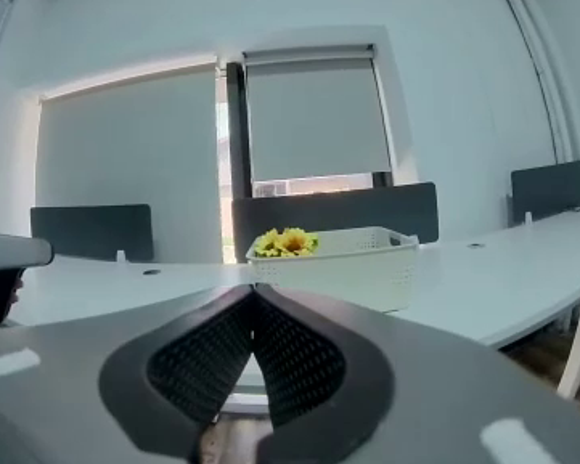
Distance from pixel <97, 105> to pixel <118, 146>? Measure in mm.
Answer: 309 mm
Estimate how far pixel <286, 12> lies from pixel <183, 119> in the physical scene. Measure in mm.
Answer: 723 mm
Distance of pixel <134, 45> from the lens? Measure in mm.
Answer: 814 mm
